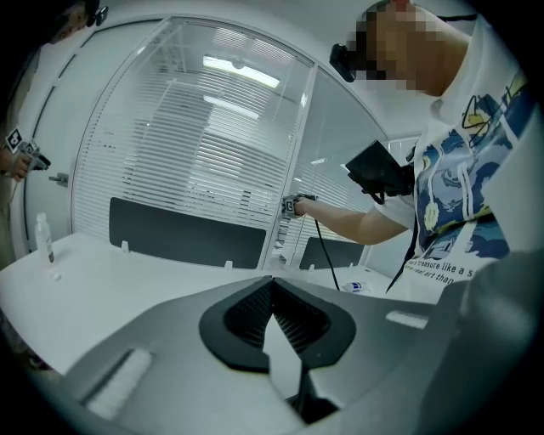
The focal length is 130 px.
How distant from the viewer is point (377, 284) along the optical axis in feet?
2.514

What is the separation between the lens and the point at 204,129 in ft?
1.628

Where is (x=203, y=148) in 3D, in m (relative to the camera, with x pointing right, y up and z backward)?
(-0.310, 0.307, -0.511)

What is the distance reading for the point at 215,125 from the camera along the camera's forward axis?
1.677ft

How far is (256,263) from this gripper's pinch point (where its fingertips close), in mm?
606

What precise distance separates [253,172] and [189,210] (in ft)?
1.171

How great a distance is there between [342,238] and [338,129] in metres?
0.852

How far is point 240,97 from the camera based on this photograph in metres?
0.526

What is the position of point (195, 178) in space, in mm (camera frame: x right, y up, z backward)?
(-339, 163, -520)

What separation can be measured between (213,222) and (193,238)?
12.2 centimetres

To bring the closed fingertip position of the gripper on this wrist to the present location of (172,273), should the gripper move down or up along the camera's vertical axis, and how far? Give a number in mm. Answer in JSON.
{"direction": "down", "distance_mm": 194}

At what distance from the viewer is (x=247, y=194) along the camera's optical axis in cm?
62.6

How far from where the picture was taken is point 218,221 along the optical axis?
563mm

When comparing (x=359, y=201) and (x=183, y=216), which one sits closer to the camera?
(x=183, y=216)

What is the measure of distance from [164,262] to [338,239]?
1112 mm

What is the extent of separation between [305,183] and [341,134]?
544 millimetres

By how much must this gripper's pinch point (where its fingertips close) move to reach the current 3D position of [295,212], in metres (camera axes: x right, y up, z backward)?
(0.102, 0.062, -0.464)

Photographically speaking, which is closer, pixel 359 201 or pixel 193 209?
pixel 193 209

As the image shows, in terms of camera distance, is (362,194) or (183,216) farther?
(362,194)

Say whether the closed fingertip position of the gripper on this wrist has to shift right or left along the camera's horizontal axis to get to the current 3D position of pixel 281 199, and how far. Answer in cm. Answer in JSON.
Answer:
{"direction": "right", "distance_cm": 5.1}

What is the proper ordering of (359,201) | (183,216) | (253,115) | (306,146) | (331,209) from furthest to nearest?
1. (359,201)
2. (306,146)
3. (253,115)
4. (183,216)
5. (331,209)

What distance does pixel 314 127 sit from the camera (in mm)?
728

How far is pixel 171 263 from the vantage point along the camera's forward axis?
481mm

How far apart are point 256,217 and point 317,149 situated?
591 millimetres

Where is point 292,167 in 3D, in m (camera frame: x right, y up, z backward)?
(0.123, 0.266, -0.693)

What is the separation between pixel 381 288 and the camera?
0.700 metres

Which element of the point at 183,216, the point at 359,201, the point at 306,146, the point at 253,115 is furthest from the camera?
the point at 359,201
